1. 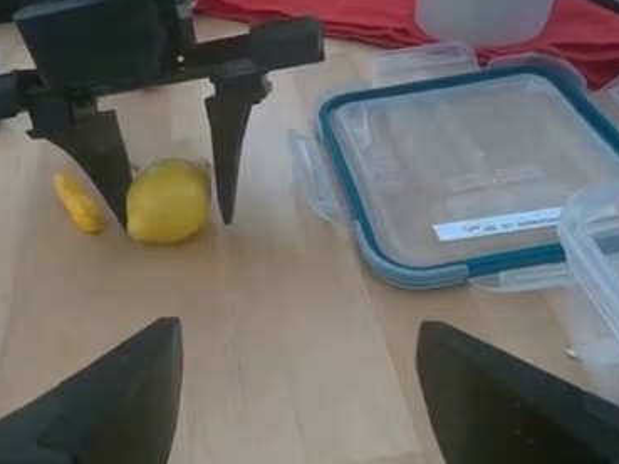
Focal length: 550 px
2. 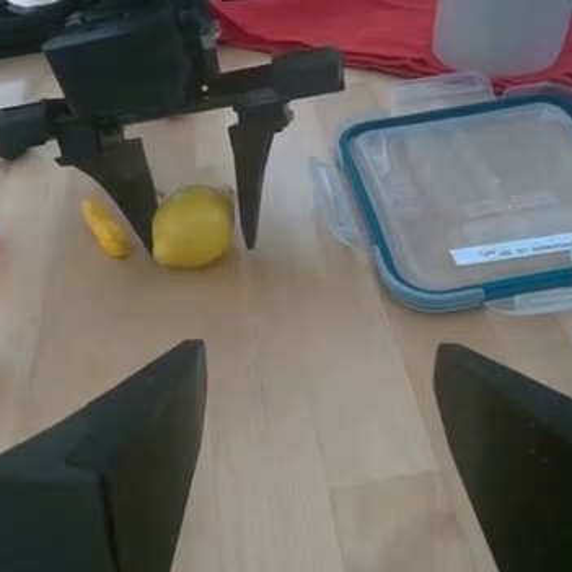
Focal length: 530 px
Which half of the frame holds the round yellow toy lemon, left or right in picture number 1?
Left
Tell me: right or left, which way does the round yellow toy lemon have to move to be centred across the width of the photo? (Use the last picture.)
Right
